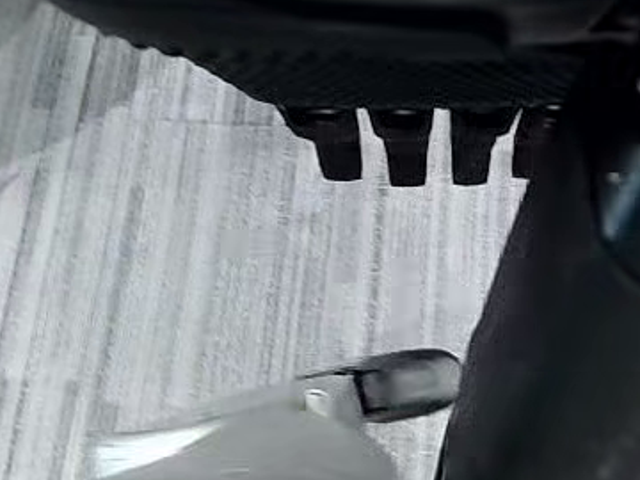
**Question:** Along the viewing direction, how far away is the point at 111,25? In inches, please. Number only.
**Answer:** 2.7

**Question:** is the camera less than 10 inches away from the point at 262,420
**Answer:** yes

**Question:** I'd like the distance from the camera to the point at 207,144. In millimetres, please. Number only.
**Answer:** 699

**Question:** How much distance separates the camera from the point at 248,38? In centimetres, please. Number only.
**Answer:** 6.5

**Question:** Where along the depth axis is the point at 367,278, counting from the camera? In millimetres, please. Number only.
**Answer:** 610

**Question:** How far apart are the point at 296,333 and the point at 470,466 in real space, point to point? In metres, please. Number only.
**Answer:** 0.550

